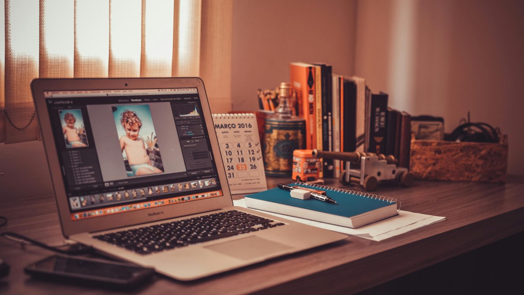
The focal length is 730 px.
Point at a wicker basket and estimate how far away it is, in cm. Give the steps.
Pixel: (459, 160)
Edges: (410, 159), (507, 161)
Size in pixels = √((507 − 410)² + (161 − 159)²) = 97 px
Physical size ≈ 18.0 cm
Depth = focal length × physical size ÷ size in pixels = 730 × 18.0 ÷ 97 = 135.5 cm
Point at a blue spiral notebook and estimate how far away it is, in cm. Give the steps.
Pixel: (325, 212)
Edges: (246, 200), (398, 209)
Size in pixels = √((398 − 246)² + (209 − 200)²) = 152 px
Physical size ≈ 21.4 cm
Depth = focal length × physical size ÷ size in pixels = 730 × 21.4 ÷ 152 = 102.8 cm
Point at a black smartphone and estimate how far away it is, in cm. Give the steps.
Pixel: (89, 271)
Edges: (26, 267), (151, 276)
Size in pixels = √((151 − 26)² + (276 − 267)²) = 125 px
Physical size ≈ 13.1 cm
Depth = focal length × physical size ÷ size in pixels = 730 × 13.1 ÷ 125 = 76.5 cm
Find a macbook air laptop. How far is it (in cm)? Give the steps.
Pixel: (152, 177)
Edges: (31, 88), (267, 259)
Size in pixels = √((267 − 31)² + (259 − 88)²) = 291 px
Physical size ≈ 37.0 cm
Depth = focal length × physical size ÷ size in pixels = 730 × 37.0 ÷ 291 = 92.8 cm
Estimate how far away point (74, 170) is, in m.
0.90
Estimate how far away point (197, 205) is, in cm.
98.8
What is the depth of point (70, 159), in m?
0.90
